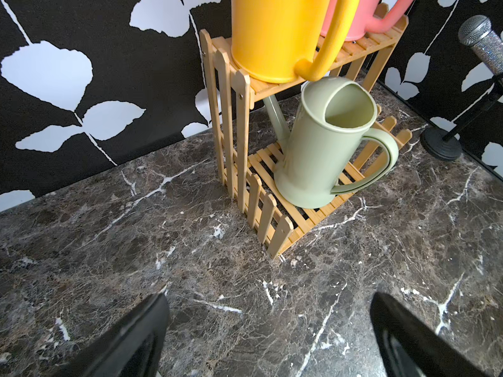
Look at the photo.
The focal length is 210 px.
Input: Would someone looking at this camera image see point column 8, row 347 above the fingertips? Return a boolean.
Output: False
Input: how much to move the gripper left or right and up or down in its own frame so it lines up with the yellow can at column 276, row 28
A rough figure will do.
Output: Right: 0.01 m / up: 0.12 m
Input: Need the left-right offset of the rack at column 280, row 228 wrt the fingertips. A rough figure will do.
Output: Right: 0.02 m
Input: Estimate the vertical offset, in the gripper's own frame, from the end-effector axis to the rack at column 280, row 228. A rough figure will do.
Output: Down: 0.10 m
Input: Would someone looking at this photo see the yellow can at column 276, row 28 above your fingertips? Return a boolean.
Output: True
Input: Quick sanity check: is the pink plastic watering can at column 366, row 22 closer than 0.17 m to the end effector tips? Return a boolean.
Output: False
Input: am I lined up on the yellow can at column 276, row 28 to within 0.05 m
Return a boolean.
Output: False
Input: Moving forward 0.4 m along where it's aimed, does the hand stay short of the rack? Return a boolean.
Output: False
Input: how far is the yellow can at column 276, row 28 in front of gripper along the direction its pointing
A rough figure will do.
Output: Approximately 0.16 m
